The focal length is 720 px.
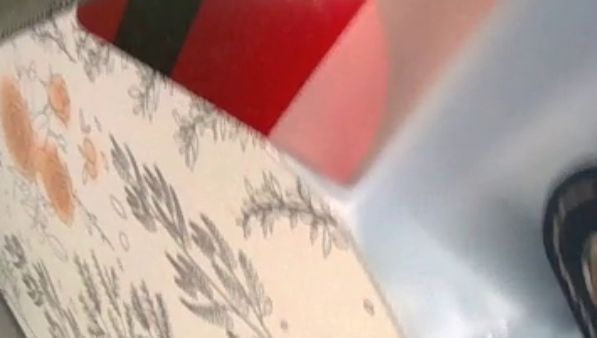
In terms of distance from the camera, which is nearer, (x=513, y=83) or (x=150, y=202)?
(x=513, y=83)

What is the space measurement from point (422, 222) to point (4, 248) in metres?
0.307

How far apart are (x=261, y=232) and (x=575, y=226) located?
0.101 metres

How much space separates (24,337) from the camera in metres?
0.398

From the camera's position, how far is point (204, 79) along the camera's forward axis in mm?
119

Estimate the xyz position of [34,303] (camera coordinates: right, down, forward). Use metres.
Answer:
(-0.119, 0.061, 0.351)

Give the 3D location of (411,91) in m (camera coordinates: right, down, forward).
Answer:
(0.017, -0.011, 0.105)

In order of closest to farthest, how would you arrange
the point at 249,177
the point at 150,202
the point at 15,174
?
1. the point at 249,177
2. the point at 150,202
3. the point at 15,174

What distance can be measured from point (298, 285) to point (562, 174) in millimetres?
86

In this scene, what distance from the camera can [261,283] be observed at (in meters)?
0.177

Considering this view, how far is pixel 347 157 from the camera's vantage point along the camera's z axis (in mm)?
119

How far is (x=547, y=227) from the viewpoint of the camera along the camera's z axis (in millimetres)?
84

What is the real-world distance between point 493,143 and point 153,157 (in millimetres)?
131

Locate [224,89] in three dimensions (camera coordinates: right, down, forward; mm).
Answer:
(-12, -13, 119)

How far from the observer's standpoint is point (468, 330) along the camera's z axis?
4.46 inches

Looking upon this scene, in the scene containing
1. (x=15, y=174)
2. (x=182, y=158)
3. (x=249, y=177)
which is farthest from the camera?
(x=15, y=174)

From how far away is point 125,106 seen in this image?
8.56 inches

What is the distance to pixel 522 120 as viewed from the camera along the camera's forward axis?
0.305 feet

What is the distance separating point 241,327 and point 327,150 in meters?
0.086

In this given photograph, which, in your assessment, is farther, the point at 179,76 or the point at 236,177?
the point at 236,177

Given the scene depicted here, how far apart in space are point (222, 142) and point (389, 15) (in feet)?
0.274

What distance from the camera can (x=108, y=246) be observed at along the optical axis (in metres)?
0.256

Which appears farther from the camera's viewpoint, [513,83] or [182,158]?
[182,158]
